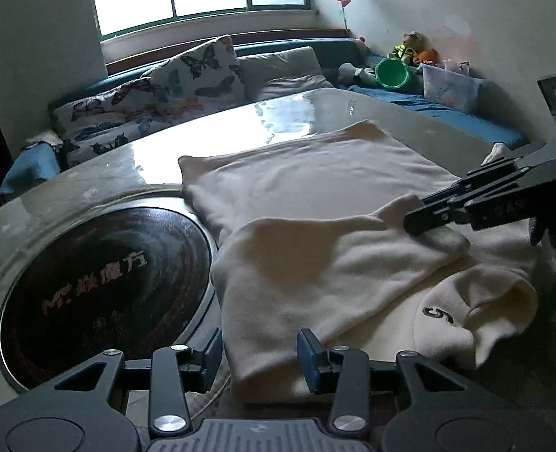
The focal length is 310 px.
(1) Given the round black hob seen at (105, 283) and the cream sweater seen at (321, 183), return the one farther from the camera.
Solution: cream sweater
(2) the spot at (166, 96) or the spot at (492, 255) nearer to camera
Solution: spot at (492, 255)
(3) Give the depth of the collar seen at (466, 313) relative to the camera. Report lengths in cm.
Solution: 16.6
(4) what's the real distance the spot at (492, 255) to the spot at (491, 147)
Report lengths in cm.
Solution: 32.8
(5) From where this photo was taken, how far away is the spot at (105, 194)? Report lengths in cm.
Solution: 35.7
